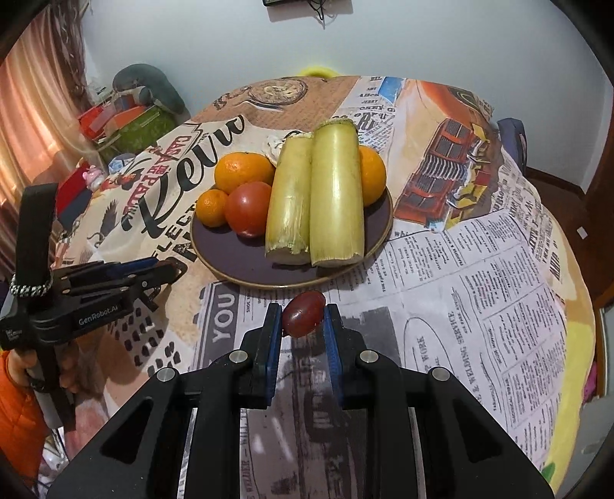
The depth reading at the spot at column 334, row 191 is 5.8 inches.
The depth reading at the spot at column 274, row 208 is 6.7 inches.
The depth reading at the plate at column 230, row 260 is 7.4 inches.
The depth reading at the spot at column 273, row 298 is 6.9 inches.
